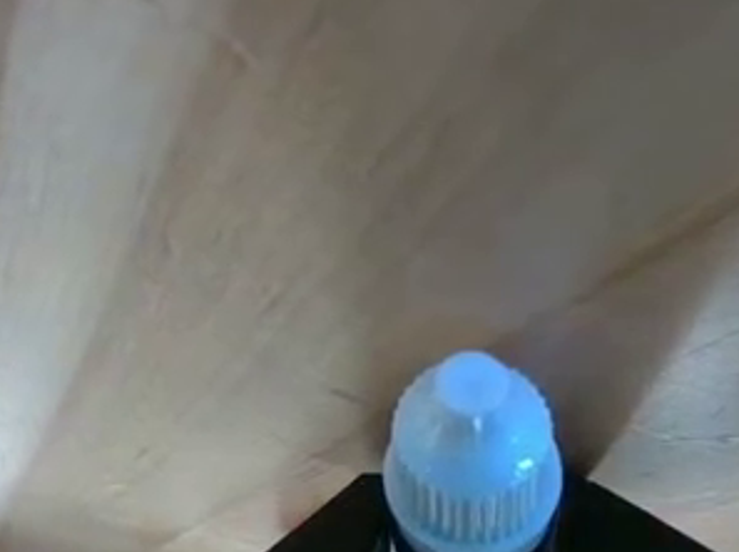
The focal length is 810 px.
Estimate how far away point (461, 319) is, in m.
0.071
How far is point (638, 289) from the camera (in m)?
0.064
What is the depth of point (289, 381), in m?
0.086
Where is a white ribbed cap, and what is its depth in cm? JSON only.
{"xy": [474, 471], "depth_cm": 8.2}
